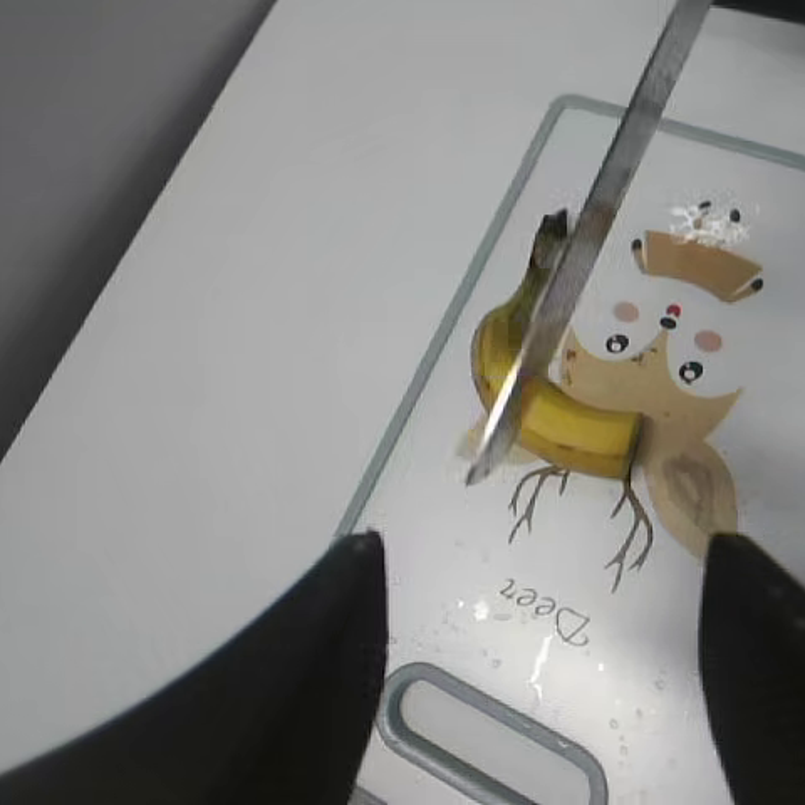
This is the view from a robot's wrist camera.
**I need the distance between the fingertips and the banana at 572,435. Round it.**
25cm

